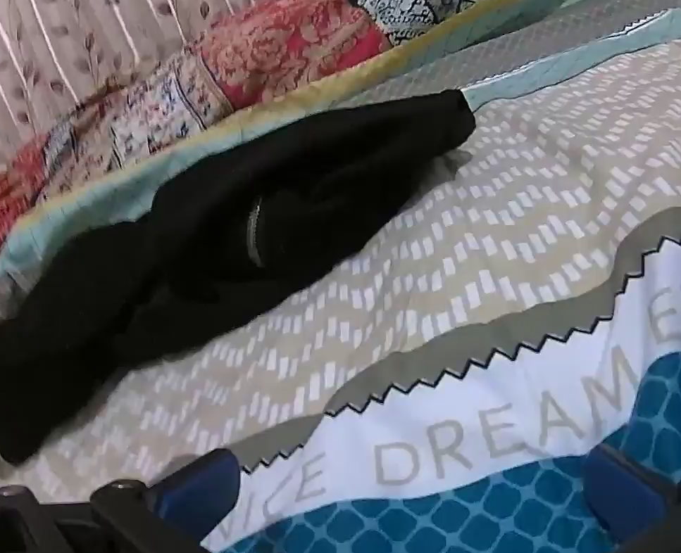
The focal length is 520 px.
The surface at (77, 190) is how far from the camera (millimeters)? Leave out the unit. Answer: 699
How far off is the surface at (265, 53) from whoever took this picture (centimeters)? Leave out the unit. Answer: 69.6
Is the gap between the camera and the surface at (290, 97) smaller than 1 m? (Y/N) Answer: Y
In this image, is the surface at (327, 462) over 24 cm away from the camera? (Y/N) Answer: N
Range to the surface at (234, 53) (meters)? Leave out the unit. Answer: 0.701
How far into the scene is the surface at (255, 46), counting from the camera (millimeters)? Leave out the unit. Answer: 698
